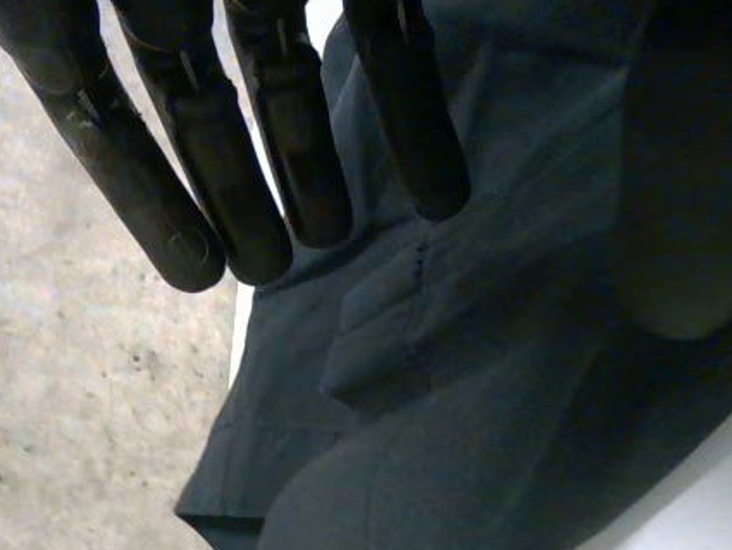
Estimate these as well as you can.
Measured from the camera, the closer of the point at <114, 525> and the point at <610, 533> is the point at <610, 533>.
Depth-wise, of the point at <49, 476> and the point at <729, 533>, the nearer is the point at <729, 533>.
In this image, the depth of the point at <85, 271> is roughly 569 millimeters.
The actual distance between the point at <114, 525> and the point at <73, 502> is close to 32 millimeters.
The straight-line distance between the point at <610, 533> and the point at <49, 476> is 415 millimeters.
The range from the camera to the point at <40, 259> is 555 millimeters.
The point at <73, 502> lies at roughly 458 millimeters from the camera.
